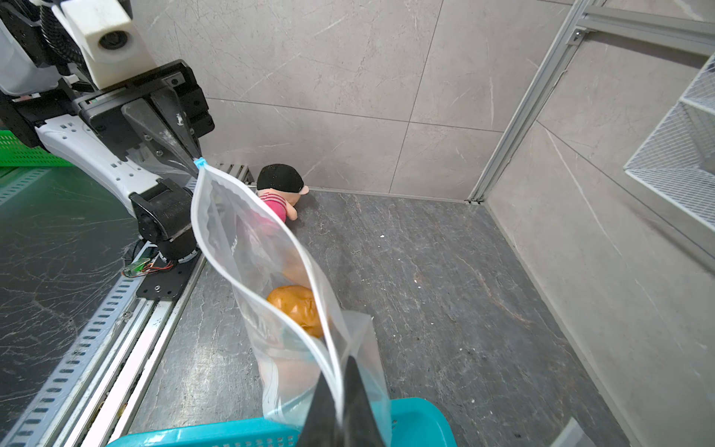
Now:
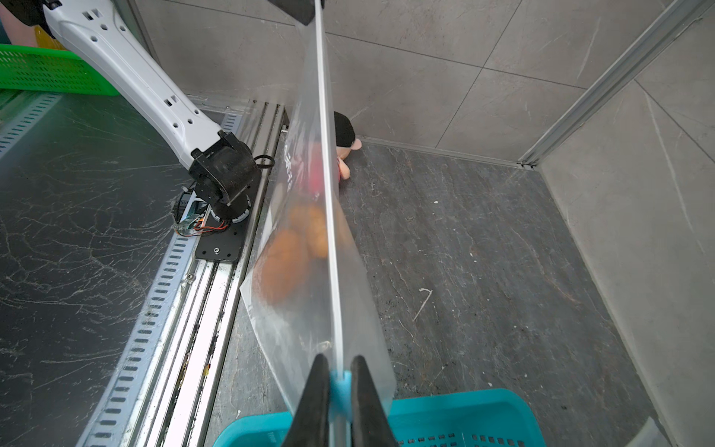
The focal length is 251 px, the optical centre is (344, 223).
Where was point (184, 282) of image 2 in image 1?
[120, 320]
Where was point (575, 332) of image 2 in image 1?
[526, 352]
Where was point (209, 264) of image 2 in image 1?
[149, 302]
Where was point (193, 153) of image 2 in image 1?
[131, 196]
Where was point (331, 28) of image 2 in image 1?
[278, 102]
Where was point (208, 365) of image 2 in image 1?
[124, 405]
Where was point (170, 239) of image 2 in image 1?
[116, 281]
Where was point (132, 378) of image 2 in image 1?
[39, 420]
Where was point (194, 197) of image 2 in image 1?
[148, 242]
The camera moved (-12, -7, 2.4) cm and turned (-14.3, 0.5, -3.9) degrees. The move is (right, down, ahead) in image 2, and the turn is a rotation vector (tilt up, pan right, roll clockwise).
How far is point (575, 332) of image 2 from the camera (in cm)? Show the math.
Same point in image 1: (526, 352)
Lens distortion: small, but non-square pixels can throw off triangulation
Estimated depth ≈ 45.9 cm
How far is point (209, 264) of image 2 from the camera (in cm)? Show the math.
Same point in image 1: (149, 302)
Lens distortion: small
Corrected for the turn = (149, 302) rotated by (14.3, -0.5, 3.9) degrees = (150, 224)
Shift in x = 150 - 209 = -59 px
Pixels from centre = 150 - 344 = -194 px
Depth = (focal length * move right - pixels from centre * move ahead) / shift = (251 * (-12) - (-194) * 2.4) / (-59) = (-3012 - (-465.6)) / (-59) = -2546.4 / (-59) = 43.2 cm
